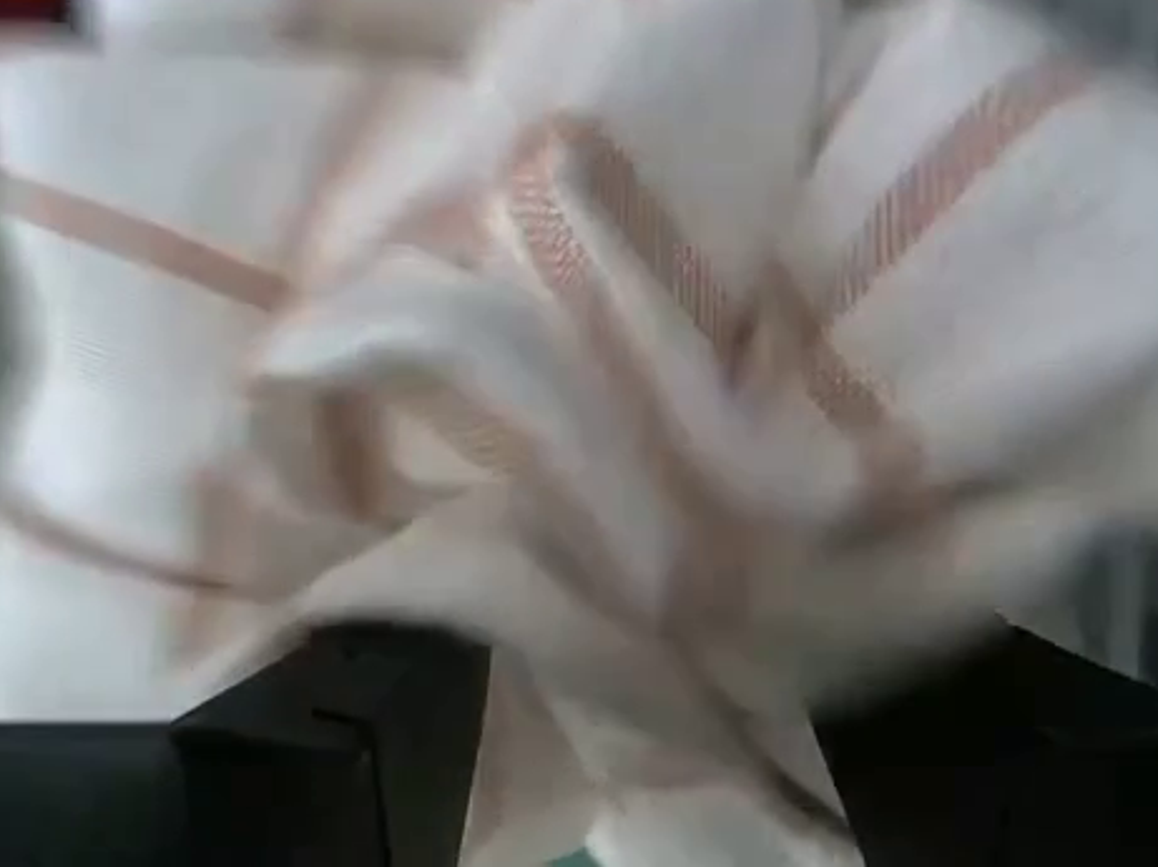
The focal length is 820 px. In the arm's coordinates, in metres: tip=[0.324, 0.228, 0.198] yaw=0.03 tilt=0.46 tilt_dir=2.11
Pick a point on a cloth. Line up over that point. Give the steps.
Cloth: pixel (634, 317)
Where the gripper would land: (635, 564)
Gap right in the picture ≈ 0.003 m
Gap up in the picture ≈ 0.030 m
Picture right, in the arm's axes = (cos(yaw), sin(yaw)) = (cos(0.03), sin(0.03)) = (1.000, 0.030)
Picture up, in the arm's axes = (-sin(yaw), cos(yaw)) = (-0.030, 1.000)
Move = gap right * picture right + gap up * picture up = 0.003 * (1.000, 0.030) + 0.030 * (-0.030, 1.000) = (0.002, 0.030) m
Goal = tip + move = (0.324, 0.228) + (0.002, 0.030) = (0.326, 0.258) m
Length of the move = sqrt(0.002^2 + 0.030^2) = 0.030 m
Lined up to begin with (within 0.02 m)? 0.030 >= 0.02, so no
